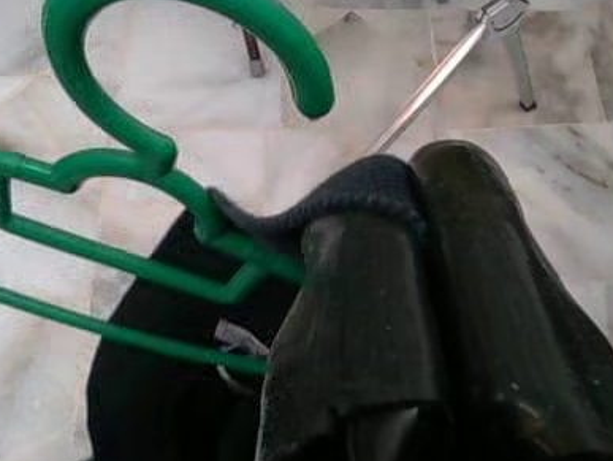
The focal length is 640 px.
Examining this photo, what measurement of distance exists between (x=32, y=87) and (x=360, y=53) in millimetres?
591

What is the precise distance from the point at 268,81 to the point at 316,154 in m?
0.173

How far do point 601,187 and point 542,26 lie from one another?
40.0 cm

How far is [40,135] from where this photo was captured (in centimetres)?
103.9

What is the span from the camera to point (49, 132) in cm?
104.5

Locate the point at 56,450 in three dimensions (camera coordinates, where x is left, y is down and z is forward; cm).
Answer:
(32.0, 28.1, 82.3)

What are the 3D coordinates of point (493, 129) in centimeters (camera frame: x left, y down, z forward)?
(-34.5, -18.7, 117.7)

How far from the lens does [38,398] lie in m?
0.850

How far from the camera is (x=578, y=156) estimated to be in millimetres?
1175

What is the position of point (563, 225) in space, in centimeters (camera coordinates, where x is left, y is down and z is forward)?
(-44.0, -0.9, 109.6)

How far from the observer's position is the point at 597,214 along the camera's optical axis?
111.8 centimetres

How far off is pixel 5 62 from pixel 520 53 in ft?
2.839

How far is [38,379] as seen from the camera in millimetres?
862

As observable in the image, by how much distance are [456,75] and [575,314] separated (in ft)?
4.019

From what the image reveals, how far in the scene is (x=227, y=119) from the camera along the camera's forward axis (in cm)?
110.0

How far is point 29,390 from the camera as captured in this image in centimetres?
85.3

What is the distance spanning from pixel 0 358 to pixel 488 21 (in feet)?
2.670

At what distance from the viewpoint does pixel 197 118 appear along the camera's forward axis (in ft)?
3.589
